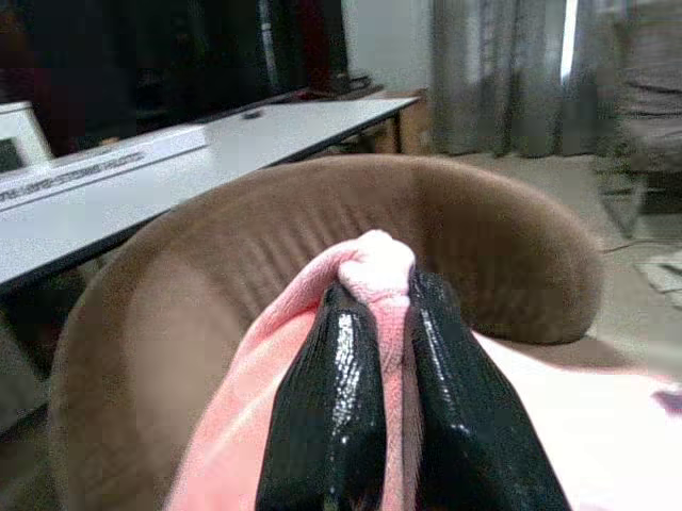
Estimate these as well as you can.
### Tell me the distance from the viewpoint to the surface at (433, 327).
approximately 7.4 cm

### dist the surface at (109, 441) to the surface at (322, 358)?
approximately 45.1 cm

### Seen from the camera, which is farther off, the surface at (317, 181) or the surface at (322, 358)?
the surface at (317, 181)

### Between the surface at (410, 359) and the surface at (109, 441), how much farther out is the latter?
approximately 34.8 cm

### What is the depth value of the surface at (427, 400)?
approximately 6.5 cm

